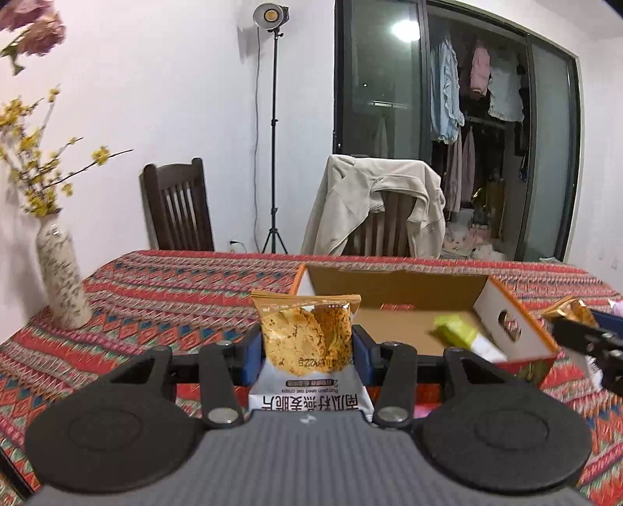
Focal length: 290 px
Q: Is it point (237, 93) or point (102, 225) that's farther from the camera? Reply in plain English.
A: Of the two, point (237, 93) and point (102, 225), the farther is point (237, 93).
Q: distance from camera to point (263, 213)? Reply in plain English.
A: The camera sees point (263, 213) at a depth of 1.8 m.
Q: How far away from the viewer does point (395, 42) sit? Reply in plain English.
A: The estimated depth of point (395, 42) from the camera is 1.6 m.
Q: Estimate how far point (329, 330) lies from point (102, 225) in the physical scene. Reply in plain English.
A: As the crow flies, point (102, 225) to point (329, 330) is 0.7 m.
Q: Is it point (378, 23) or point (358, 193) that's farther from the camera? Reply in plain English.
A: Between point (358, 193) and point (378, 23), the one that lies farther from the camera is point (378, 23).
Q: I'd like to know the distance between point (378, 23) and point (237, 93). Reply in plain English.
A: Measured in 3D, the distance from point (378, 23) to point (237, 93) is 1.2 m.
